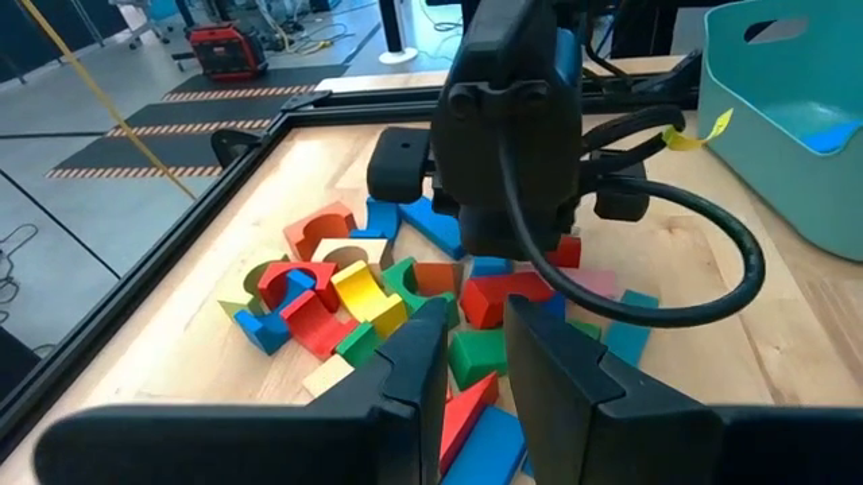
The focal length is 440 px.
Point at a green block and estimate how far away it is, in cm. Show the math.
Position in the image: (360, 342)
Opposite edges: (345, 359), (374, 330)
Apparent size = √((374 − 345)² + (359 − 330)²) = 41 px
True size ≈ 2.8 cm
Distance = focal length × true size ÷ apparent size = 440 × 2.8 ÷ 41 = 30.0 cm
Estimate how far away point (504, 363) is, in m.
0.285
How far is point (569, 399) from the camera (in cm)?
6.5
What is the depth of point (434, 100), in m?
0.630
